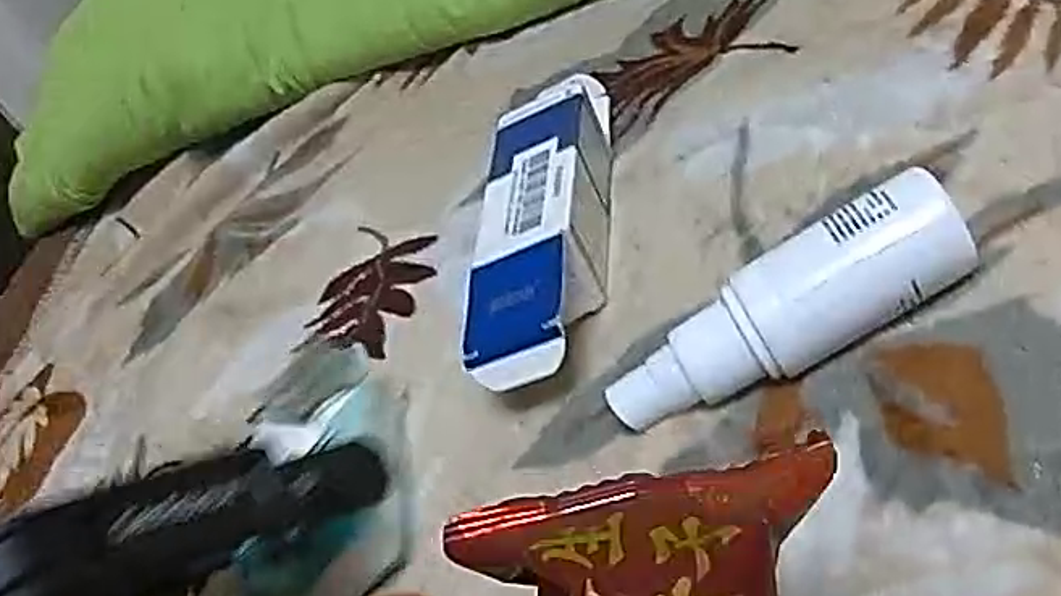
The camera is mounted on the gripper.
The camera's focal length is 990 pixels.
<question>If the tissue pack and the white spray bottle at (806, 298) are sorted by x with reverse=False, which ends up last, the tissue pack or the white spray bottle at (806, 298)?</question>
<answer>the white spray bottle</answer>
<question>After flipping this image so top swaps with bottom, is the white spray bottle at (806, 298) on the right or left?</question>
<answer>right</answer>
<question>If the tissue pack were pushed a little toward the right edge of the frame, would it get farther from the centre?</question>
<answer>no</answer>
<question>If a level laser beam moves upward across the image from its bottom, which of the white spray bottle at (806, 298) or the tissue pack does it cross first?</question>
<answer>the tissue pack</answer>
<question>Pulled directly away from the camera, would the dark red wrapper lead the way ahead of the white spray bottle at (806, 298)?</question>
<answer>no</answer>
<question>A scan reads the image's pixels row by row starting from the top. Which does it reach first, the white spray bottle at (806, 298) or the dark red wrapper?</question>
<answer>the white spray bottle</answer>
